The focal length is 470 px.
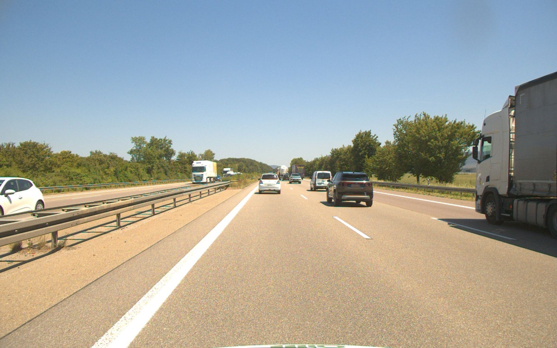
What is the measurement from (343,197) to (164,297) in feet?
54.6

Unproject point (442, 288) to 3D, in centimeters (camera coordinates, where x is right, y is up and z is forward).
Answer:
(218, -153, 639)

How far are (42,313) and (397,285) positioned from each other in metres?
4.43

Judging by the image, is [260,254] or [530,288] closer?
[530,288]

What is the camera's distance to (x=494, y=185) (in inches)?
608

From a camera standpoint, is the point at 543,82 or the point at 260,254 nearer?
the point at 260,254

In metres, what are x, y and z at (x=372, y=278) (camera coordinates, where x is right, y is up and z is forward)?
(1.34, -1.52, 6.97)

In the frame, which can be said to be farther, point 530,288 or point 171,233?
point 171,233

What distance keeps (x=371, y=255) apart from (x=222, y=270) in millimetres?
3064

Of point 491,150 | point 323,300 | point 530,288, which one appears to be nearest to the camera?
point 323,300

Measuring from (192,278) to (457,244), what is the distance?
6431 millimetres

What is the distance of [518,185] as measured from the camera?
13.9 m

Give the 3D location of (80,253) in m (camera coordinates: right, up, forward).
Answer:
(-3.85, -1.50, 8.89)

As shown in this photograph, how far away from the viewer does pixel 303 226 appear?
13972 millimetres

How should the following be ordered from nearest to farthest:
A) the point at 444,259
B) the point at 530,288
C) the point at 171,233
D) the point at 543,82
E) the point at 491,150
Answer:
the point at 530,288 < the point at 444,259 < the point at 171,233 < the point at 543,82 < the point at 491,150

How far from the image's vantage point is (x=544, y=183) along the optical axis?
1255cm

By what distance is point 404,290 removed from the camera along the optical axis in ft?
20.7

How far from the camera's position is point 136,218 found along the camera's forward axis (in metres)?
15.9

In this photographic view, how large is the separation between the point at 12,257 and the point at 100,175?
6526cm

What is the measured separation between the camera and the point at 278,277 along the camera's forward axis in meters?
7.07

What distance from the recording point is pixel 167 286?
248 inches

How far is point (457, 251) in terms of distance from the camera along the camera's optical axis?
953cm

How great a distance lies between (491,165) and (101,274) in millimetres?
12966
